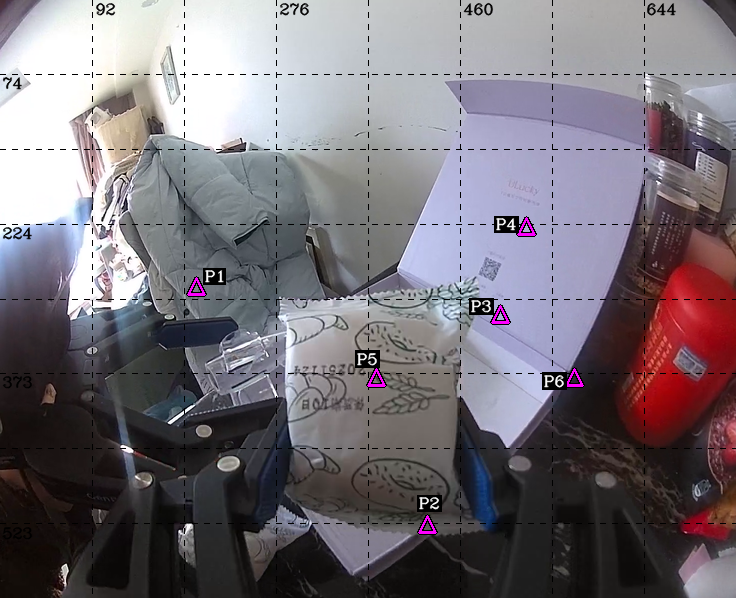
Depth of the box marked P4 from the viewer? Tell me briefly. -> Roughly 257mm from the viewpoint.
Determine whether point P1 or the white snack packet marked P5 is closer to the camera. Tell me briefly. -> The white snack packet marked P5 is nearer the lens.
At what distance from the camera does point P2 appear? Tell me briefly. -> 76mm from the camera.
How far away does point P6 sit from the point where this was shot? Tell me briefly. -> Depth: 266mm.
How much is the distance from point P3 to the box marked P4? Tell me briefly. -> Straight line: 88mm.
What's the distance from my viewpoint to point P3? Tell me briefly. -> Roughly 267mm.
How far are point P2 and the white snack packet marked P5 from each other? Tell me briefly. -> That's roughly 51mm.
